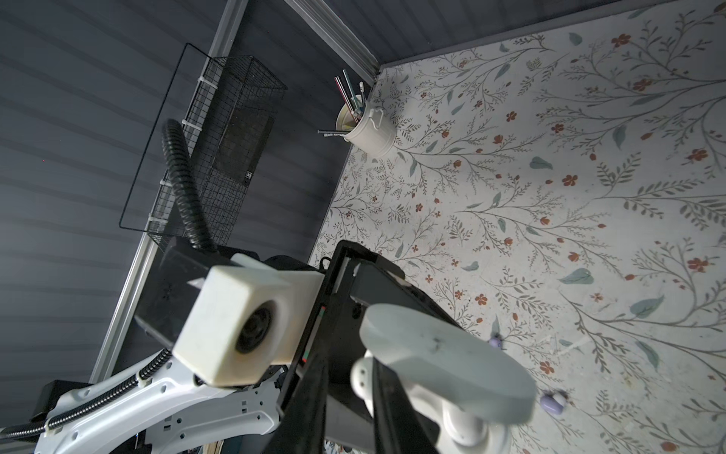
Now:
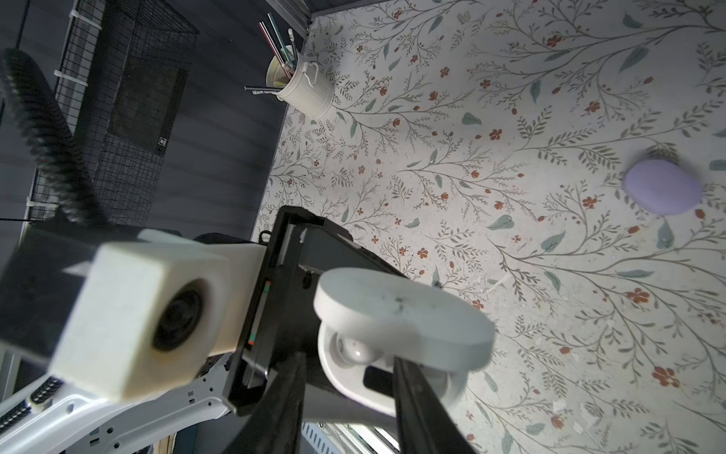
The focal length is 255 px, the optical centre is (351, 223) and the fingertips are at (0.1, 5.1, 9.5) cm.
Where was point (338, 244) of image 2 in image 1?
[387, 282]
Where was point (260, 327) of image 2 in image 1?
[313, 347]
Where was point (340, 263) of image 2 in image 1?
[387, 299]
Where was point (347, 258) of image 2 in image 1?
[393, 296]
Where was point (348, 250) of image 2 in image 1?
[396, 288]
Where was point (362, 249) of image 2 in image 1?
[412, 288]
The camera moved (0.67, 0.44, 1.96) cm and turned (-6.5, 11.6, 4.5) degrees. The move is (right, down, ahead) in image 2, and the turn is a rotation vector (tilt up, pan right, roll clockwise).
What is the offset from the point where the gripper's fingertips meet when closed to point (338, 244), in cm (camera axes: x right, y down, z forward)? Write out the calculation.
Same point in image 1: (387, 282)
Lens distortion: small, but non-square pixels can throw off triangulation
Estimated depth ≈ 12.2 cm
Right of the camera = (x - centre x) * depth / focal length = (338 - 351) * 12.2 / 255 = -0.6 cm
Down from the camera = (y - centre y) * depth / focal length = (244 - 223) * 12.2 / 255 = 1.0 cm
Offset = (right, down, depth) - fingertips = (-0.6, 1.0, 12.2) - (0.1, 5.1, 9.5) = (-0.7, -4.1, 2.7) cm
Between the fingers? no
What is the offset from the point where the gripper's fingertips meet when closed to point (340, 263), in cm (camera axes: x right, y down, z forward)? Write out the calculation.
Same point in image 1: (387, 299)
Lens distortion: small
With the camera's turn undone = (387, 299) rotated by (6.5, -11.6, -4.5) degrees = (339, 267)
Shift in y = 267 - 263 = 4 px, too small to triangulate
Estimated depth ≈ 12.0 cm
Right of the camera = (x - centre x) * depth / focal length = (340 - 351) * 12.0 / 255 = -0.5 cm
Down from the camera = (y - centre y) * depth / focal length = (263 - 223) * 12.0 / 255 = 1.9 cm
Offset = (right, down, depth) - fingertips = (-0.5, 1.9, 12.0) - (0.1, 5.1, 9.5) = (-0.6, -3.2, 2.5) cm
Between the fingers? no
